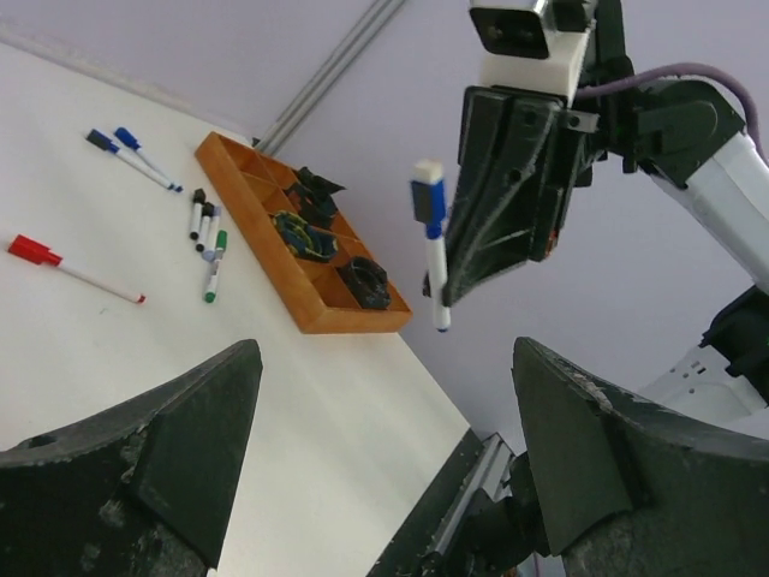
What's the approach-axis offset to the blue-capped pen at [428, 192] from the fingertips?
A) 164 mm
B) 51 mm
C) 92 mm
C) 92 mm
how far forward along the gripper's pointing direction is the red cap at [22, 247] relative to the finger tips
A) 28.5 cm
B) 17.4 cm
B) 17.4 cm
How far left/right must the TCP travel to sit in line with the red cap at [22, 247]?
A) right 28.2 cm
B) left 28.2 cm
B) left 28.2 cm
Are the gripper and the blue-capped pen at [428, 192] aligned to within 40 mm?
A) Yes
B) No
A) Yes
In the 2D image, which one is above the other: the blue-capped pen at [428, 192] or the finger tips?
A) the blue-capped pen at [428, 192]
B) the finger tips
A) the blue-capped pen at [428, 192]
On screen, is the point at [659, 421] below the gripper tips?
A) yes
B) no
A) yes
